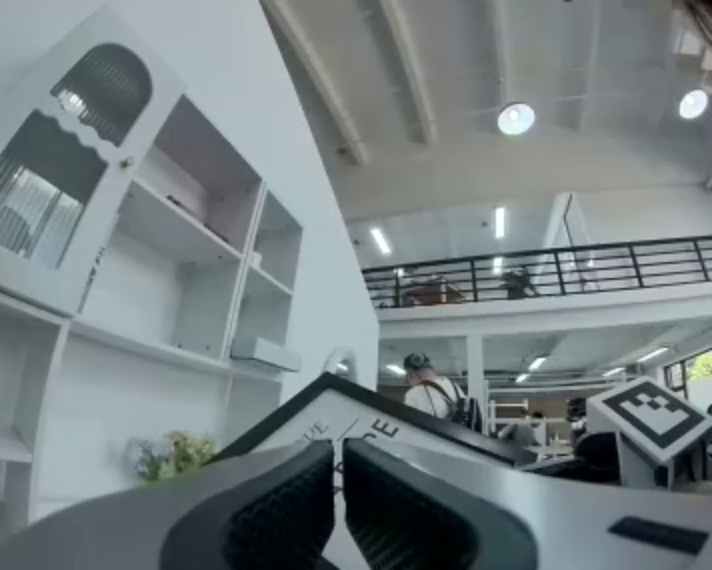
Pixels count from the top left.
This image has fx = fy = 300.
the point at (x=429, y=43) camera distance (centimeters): 383.7
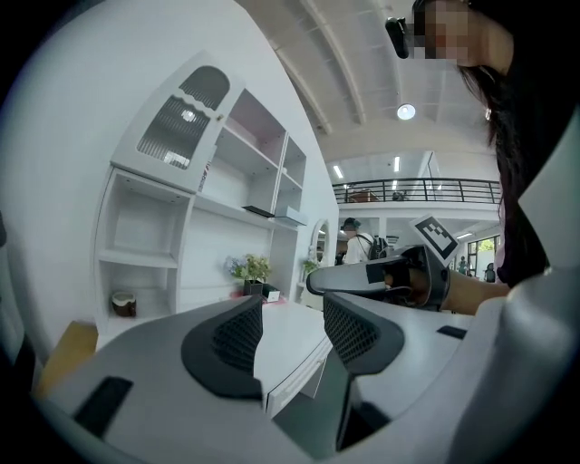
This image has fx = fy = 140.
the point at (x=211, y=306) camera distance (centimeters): 6.6
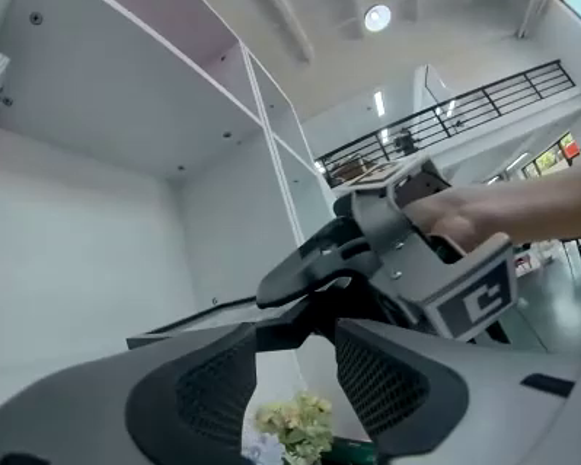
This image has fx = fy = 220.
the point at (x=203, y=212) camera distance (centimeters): 41.4
